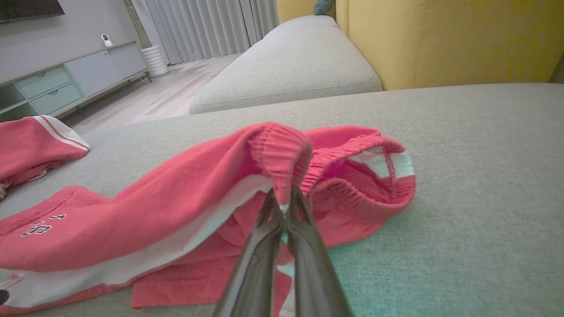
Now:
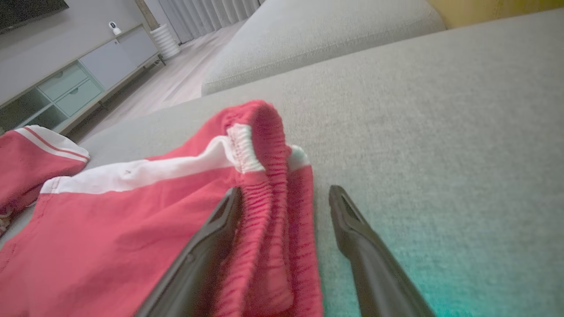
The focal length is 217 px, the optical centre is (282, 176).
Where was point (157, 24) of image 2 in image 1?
[150, 44]
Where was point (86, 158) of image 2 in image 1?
[87, 148]
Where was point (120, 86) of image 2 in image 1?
[101, 95]
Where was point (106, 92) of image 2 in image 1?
[86, 98]
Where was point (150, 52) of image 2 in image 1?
[138, 67]
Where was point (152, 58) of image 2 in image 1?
[139, 74]
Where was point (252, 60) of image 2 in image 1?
[236, 92]
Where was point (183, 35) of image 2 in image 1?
[173, 58]
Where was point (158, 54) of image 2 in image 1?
[146, 71]
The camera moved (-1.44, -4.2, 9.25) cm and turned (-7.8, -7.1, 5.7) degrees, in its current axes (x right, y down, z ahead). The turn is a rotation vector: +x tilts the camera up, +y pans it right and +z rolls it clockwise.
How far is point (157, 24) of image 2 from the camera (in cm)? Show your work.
Same point in image 1: (150, 44)
Lens distortion: small
With the camera's turn undone = (150, 44) rotated by (7.8, 7.1, -5.7) degrees = (161, 25)
Shift in x = 161 - 157 = 4 px, too small to triangulate
Depth by eye ≈ 289.3 cm
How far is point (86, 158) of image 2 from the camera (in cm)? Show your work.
Same point in image 1: (87, 148)
Lens distortion: small
With the camera's turn undone = (87, 148) rotated by (7.8, 7.1, -5.7) degrees = (125, 138)
Shift in x = 125 - 86 = 39 px
Pixels from centre = 125 - 282 = -157 px
Depth = (focal length * move right - pixels from centre * move ahead) / shift = (217 * (-1.44) - (-157) * 9.25) / 39 = (-312.48 - (-1452.25)) / 39 = 1139.77 / 39 = 29.2 cm
